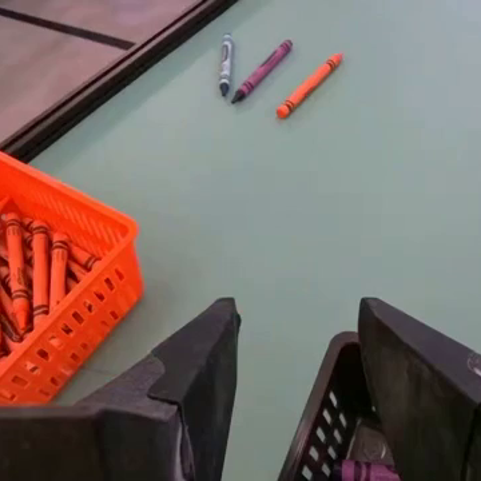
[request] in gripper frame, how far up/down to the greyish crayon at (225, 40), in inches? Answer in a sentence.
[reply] In the gripper's frame, the vertical correction needed to align with the greyish crayon at (225, 40) is 3.7 in up.
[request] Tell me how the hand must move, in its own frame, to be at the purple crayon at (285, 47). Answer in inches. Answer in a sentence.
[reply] Using the gripper's own axes, the move from the fingertips to the purple crayon at (285, 47) is 0.4 in right, 3.4 in up and 11.5 in forward.
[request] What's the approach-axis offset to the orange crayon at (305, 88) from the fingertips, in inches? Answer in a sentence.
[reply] Along where the gripper points, the separation between its tips and the orange crayon at (305, 88) is 9.5 in.
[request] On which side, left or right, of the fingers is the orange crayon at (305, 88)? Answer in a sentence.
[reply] With the gripper as reference, the orange crayon at (305, 88) sits to the right.
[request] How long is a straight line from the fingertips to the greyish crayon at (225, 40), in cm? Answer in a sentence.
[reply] Right now, the greyish crayon at (225, 40) is 33.0 cm from the gripper tips.
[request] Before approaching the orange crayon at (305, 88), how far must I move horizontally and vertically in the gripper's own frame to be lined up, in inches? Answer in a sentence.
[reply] The sideways and vertical offset from the gripper's axis to the orange crayon at (305, 88) is 0.9 in right and 2.2 in up.
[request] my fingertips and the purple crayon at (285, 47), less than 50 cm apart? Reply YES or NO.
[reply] YES
